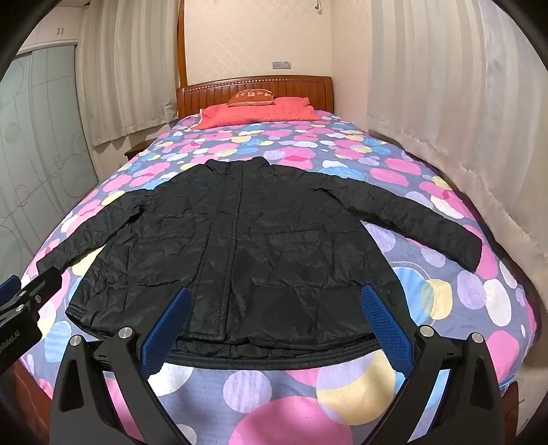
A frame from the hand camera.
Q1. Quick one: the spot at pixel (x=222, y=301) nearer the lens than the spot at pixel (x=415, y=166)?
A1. Yes.

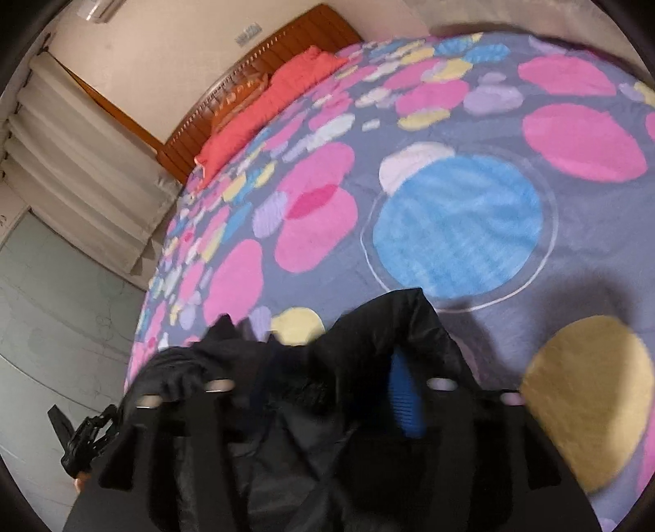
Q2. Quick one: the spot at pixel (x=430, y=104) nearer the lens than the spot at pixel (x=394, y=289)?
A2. No.

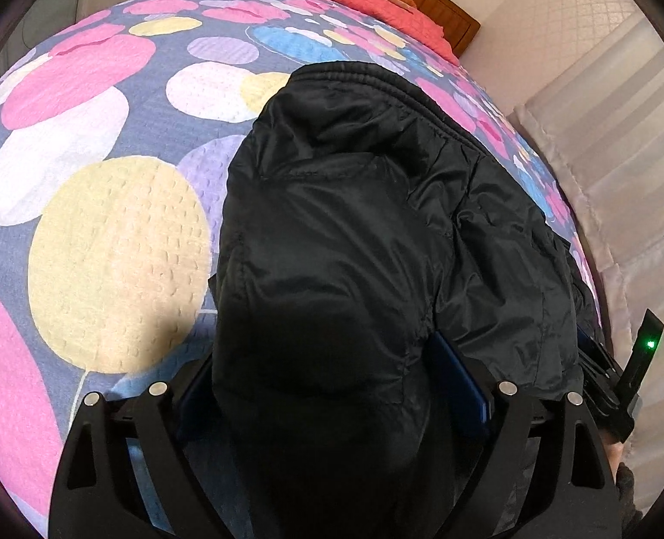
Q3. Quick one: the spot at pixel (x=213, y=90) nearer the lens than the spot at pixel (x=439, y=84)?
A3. Yes.

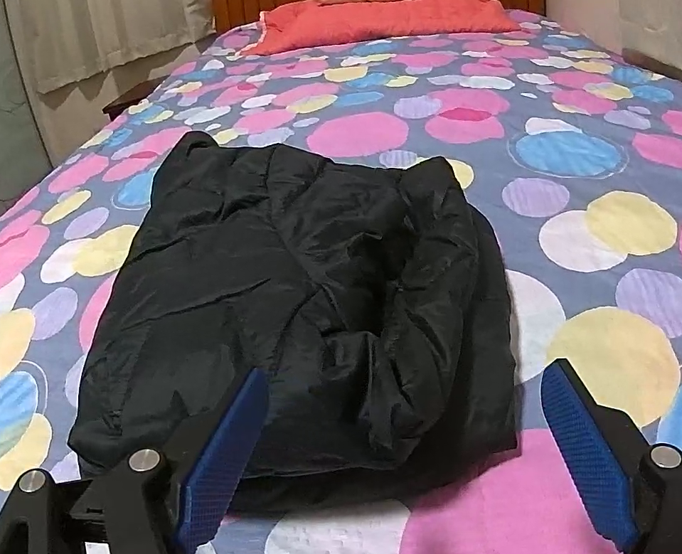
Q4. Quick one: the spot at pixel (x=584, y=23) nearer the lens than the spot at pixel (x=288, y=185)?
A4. No.

